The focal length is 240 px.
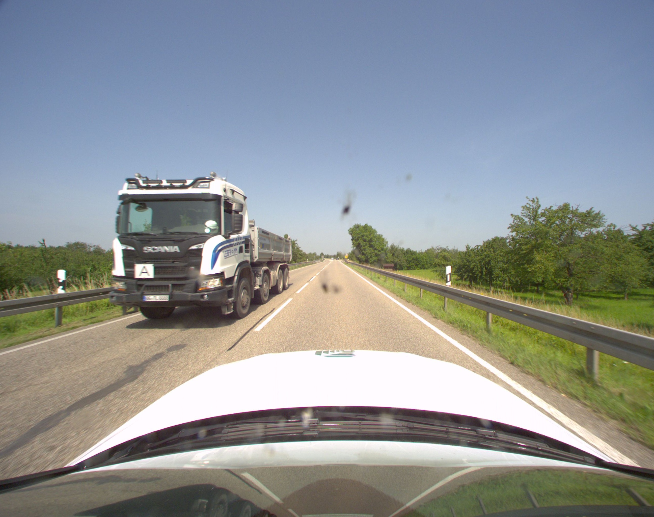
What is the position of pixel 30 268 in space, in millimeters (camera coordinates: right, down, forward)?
(-24297, 892, 19727)

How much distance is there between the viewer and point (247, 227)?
21.3 feet

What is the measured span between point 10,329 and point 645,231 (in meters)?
62.8

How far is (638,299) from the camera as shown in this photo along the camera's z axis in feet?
89.0

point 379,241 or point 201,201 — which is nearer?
point 201,201

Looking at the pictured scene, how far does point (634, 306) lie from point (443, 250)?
176 ft

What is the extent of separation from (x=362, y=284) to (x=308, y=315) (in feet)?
25.7

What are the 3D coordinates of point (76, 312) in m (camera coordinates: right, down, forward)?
(-7.96, 1.71, 7.64)

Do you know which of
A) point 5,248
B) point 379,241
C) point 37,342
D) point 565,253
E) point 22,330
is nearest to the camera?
point 37,342

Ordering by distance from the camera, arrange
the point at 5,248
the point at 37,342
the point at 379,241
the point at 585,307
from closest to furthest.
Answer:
the point at 37,342
the point at 5,248
the point at 585,307
the point at 379,241

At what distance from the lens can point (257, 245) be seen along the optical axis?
307 inches

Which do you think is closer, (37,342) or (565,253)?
(37,342)

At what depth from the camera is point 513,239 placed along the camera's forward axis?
79.3 ft

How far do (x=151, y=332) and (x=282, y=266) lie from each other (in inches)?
253

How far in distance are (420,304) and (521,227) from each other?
21.7 meters

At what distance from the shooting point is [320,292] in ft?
34.9

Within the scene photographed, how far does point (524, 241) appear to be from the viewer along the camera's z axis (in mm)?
22337

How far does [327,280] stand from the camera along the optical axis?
54.5 ft

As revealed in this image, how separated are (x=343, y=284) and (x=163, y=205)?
9826 millimetres

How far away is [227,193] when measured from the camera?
639 cm

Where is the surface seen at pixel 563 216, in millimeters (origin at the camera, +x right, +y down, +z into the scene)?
(20883, -3600, 22015)

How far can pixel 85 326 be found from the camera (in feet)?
18.9

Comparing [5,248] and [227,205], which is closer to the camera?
[227,205]
